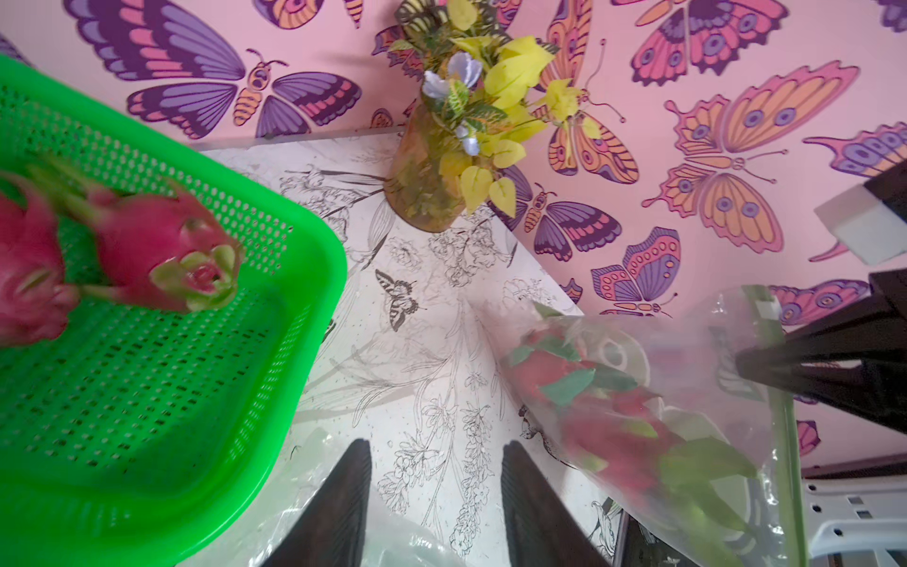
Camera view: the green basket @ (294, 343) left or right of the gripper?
left
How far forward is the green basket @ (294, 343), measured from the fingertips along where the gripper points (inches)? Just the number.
6.2
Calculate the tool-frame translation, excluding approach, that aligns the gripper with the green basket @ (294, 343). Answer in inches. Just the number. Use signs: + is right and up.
[-4.9, -3.3]
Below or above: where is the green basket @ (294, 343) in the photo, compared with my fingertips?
above
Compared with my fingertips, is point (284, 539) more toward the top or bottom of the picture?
bottom
